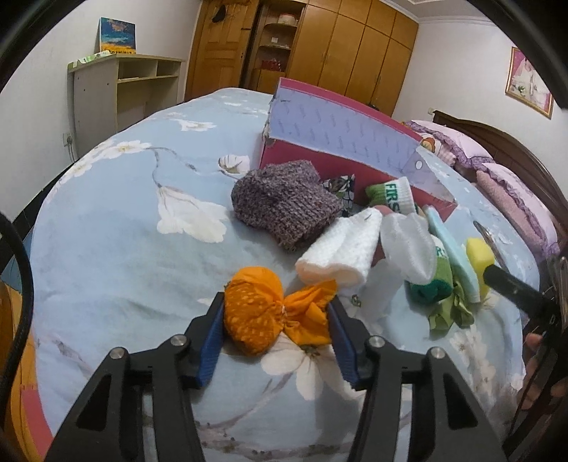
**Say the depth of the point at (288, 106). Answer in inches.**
The distance from the camera to the point at (288, 106) is 11.4 inches.

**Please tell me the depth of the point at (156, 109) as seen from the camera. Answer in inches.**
The distance between the lens and the point at (156, 109) is 64.0 inches.

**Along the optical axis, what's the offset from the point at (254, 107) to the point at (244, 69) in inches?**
The front-to-back separation from the point at (254, 107) back to the point at (244, 69) is 73.4 inches.

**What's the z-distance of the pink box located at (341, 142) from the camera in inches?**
The distance from the camera to the pink box located at (341, 142) is 13.2 inches.

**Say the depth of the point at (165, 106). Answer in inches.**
The range from the camera to the point at (165, 106) is 63.7 inches.

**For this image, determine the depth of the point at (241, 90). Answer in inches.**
The estimated depth of the point at (241, 90) from the camera is 42.3 inches.

